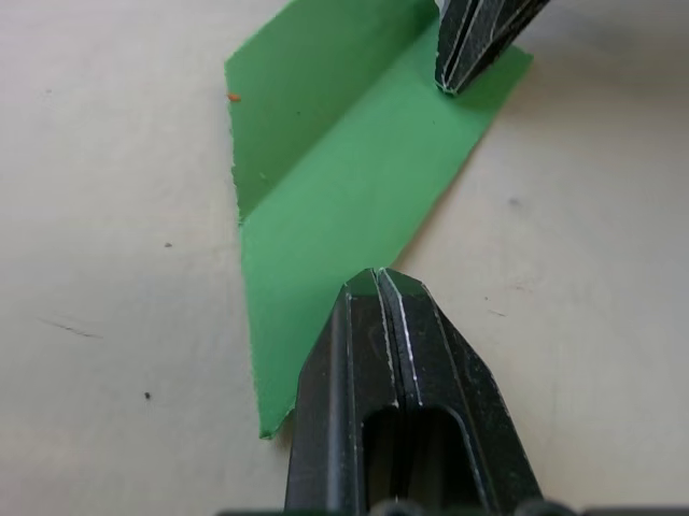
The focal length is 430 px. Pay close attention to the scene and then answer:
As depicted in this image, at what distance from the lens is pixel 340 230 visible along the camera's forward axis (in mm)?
106

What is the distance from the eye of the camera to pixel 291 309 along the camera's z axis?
9.6 centimetres

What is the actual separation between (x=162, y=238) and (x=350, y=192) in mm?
50

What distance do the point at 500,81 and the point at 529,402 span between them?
0.321 ft

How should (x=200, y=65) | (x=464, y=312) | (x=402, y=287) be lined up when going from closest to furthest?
1. (x=402, y=287)
2. (x=464, y=312)
3. (x=200, y=65)

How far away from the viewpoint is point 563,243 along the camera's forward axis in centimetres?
11.1

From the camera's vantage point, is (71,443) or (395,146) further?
(395,146)

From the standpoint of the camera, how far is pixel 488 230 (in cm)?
11.3

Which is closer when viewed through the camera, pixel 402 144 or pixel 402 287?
pixel 402 287

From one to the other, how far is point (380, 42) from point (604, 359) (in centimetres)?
11.1

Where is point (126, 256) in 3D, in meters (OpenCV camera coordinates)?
(-0.055, 0.000, 0.107)

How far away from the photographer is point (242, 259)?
4.13 inches

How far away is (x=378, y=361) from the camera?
64 mm

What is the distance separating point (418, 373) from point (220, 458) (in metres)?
0.049

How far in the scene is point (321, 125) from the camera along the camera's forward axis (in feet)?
0.399

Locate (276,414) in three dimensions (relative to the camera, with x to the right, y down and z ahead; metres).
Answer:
(-0.014, 0.033, 0.088)

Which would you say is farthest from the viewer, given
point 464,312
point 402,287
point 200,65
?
point 200,65

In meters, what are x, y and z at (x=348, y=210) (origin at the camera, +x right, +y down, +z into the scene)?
(0.001, -0.012, 0.109)

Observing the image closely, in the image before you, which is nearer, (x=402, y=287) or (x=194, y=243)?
(x=402, y=287)

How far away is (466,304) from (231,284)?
5.8 centimetres

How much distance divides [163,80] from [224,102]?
2.4cm

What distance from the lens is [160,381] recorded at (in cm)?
9.3

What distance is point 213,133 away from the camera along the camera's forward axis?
0.401 feet
